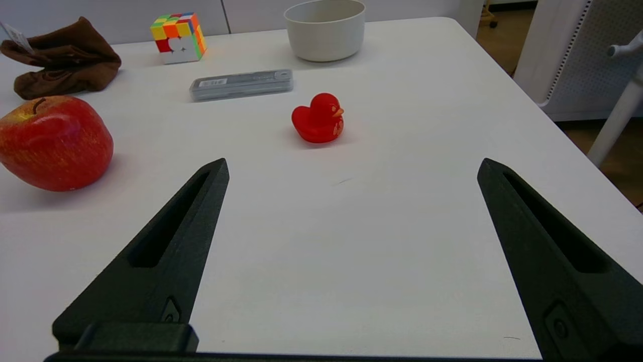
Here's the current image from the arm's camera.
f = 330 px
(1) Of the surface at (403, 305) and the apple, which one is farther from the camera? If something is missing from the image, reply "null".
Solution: The apple is further away.
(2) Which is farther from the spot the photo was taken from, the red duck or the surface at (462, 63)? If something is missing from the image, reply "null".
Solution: The surface at (462, 63) sits farther back.
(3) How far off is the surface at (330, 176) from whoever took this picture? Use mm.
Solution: That's 278 mm.
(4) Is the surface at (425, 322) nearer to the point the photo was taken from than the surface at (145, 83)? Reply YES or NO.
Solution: YES
